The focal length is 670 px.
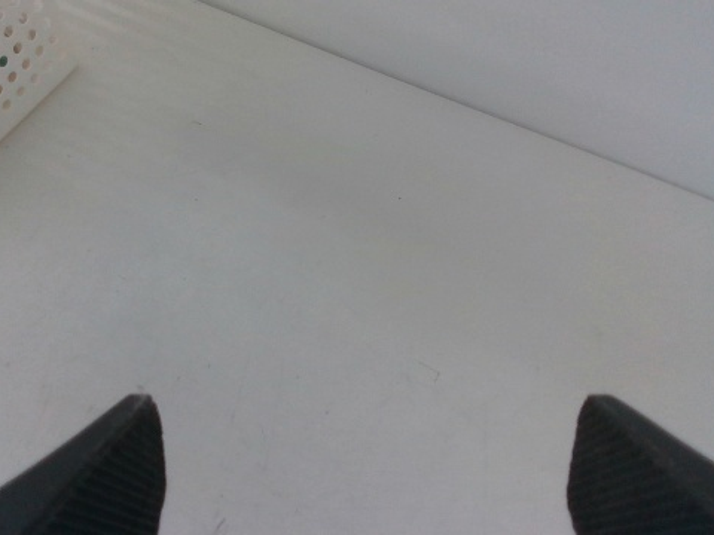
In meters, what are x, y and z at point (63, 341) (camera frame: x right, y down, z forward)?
(-0.196, 0.049, 0.444)

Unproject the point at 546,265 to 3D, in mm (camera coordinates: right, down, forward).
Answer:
(130, -2, 470)

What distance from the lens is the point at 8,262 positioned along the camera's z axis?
0.47 meters

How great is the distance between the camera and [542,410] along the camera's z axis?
1.377 feet

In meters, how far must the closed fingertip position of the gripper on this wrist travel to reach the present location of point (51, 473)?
0.05

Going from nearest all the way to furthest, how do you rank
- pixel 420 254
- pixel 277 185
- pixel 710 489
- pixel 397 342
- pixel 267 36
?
pixel 710 489 → pixel 397 342 → pixel 420 254 → pixel 277 185 → pixel 267 36

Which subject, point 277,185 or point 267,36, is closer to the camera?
point 277,185

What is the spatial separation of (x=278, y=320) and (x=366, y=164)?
0.14 metres

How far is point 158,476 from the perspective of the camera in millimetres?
115

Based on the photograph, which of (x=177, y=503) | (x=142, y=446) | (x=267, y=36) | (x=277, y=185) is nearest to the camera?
(x=142, y=446)

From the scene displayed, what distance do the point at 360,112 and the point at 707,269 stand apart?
0.905ft

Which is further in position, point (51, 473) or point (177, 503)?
point (177, 503)

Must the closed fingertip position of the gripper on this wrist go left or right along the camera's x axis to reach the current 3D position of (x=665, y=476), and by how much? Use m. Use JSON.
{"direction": "right", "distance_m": 0.038}

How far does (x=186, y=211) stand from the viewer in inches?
19.51

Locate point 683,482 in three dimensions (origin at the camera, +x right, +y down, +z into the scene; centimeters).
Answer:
(4.1, 2.7, 8.7)

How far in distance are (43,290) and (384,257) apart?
239 mm

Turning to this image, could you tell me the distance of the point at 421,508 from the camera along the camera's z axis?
39.3cm

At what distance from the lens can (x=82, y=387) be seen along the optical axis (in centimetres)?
42.9

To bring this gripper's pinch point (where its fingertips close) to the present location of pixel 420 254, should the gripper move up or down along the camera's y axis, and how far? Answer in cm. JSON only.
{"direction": "up", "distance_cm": 4.0}

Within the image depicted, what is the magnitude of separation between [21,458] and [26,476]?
37.0 centimetres

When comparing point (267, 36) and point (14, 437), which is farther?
point (267, 36)

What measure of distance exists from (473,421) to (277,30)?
1.250 feet

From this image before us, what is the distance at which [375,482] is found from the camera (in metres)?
0.40

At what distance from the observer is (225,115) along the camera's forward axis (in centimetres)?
54.1

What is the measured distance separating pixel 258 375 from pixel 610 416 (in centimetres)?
34.7

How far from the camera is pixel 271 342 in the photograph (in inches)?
17.50

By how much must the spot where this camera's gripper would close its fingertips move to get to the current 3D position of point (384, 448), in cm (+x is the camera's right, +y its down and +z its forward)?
(1.5, 7.8, 29.1)
